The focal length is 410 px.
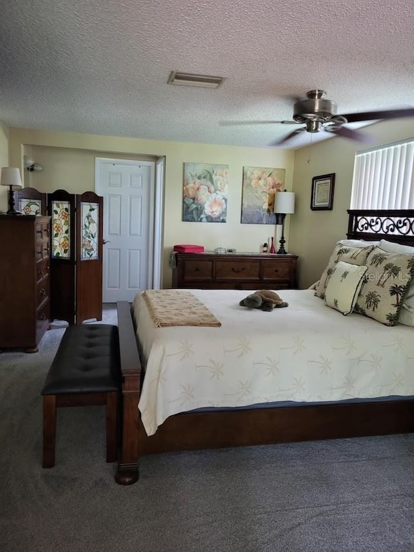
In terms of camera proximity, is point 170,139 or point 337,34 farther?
point 170,139

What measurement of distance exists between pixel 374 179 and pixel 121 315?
2.74 metres

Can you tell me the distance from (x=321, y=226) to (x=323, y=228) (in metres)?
0.05

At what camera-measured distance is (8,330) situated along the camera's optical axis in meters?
3.77

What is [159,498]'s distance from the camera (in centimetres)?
197

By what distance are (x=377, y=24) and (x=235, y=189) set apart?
358 cm

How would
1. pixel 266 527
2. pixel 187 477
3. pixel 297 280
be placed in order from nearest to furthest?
pixel 266 527, pixel 187 477, pixel 297 280

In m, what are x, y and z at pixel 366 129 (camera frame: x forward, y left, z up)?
(4.11, -1.59, 1.46)

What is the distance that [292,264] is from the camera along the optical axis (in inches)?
211

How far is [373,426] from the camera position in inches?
99.9

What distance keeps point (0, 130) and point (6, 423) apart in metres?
3.36

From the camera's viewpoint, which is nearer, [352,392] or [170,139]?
[352,392]

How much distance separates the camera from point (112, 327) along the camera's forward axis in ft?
9.92

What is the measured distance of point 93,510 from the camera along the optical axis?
187cm

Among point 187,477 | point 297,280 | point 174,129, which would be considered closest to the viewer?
point 187,477

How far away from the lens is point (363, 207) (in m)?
4.19

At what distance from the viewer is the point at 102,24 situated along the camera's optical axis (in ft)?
7.06

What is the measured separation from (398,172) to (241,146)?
90.5 inches

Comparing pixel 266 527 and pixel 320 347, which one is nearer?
pixel 266 527

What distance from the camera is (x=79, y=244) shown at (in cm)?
456

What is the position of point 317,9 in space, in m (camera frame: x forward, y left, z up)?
(1.91, -0.51, 1.23)

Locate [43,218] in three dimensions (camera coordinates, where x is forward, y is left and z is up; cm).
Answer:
(404, 160, 56)

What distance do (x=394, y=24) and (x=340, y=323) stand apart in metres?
1.65
